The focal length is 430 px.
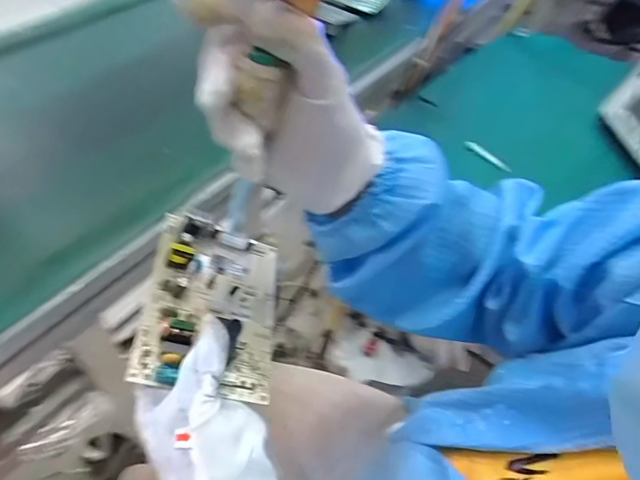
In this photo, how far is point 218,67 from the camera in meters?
0.22

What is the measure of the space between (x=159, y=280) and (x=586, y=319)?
0.30 metres

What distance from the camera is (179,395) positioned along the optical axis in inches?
9.95

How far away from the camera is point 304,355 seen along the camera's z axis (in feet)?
3.54

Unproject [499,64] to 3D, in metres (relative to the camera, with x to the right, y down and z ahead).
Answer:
(0.343, -0.339, 0.858)

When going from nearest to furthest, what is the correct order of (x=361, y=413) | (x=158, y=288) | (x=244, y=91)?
(x=244, y=91)
(x=158, y=288)
(x=361, y=413)

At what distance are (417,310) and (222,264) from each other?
0.16 m

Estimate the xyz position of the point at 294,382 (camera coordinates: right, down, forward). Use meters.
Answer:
(-0.033, 0.181, 0.547)

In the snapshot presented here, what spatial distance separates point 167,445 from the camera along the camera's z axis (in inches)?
9.64

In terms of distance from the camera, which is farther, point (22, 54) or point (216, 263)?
point (22, 54)

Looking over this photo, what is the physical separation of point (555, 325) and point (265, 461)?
0.22 metres

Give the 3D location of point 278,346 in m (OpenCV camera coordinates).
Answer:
(-0.107, 0.271, 1.093)

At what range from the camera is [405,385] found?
2.303 ft

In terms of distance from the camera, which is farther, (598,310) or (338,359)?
(338,359)

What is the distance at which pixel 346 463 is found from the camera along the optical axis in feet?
1.57

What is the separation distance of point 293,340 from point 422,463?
0.85 metres

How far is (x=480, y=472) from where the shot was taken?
0.28m

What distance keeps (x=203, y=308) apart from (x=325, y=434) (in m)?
0.26

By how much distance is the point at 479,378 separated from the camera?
69.4 cm

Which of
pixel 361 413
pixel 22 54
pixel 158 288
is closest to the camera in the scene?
pixel 158 288

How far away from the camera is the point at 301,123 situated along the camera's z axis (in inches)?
8.89

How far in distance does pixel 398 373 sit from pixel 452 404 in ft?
1.30

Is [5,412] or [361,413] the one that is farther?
[361,413]
